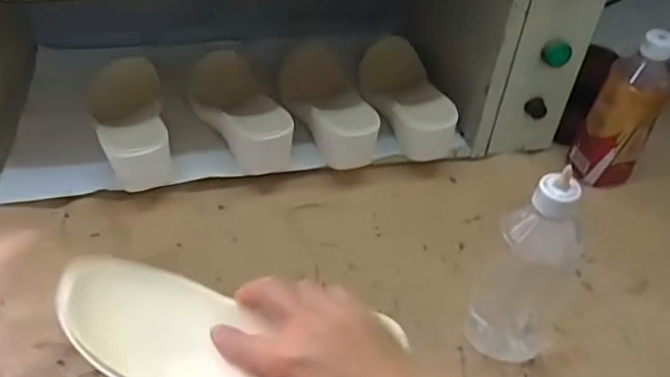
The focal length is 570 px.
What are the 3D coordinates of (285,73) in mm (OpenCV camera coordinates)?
(-63, -149, 744)

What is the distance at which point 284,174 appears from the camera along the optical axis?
0.65 metres

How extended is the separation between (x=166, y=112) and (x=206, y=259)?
0.692 ft

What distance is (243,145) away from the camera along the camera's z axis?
599 millimetres

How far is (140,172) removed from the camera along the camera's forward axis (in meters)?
0.58

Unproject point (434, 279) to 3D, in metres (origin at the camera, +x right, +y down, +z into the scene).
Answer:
(0.100, 0.091, 0.557)

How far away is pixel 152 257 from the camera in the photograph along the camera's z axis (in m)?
0.56

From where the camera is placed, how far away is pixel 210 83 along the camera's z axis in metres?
0.71

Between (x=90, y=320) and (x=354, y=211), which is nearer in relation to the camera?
(x=90, y=320)

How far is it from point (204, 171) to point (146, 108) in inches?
4.77

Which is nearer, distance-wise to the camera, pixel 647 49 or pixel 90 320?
pixel 90 320

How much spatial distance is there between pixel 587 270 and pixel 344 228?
9.95 inches

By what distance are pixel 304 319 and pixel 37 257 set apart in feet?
1.07

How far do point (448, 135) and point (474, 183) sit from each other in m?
0.07

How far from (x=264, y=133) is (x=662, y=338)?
1.433 feet

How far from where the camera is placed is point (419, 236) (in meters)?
0.60

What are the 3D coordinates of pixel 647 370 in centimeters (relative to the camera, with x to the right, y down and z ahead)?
(28.5, 16.5, 49.7)

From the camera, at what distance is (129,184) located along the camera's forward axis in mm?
583

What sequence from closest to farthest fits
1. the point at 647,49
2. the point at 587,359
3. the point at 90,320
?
the point at 90,320 → the point at 587,359 → the point at 647,49

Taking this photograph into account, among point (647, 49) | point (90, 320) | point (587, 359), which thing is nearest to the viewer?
point (90, 320)

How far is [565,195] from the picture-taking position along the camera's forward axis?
1.278 feet

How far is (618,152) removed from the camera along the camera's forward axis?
60.7 cm
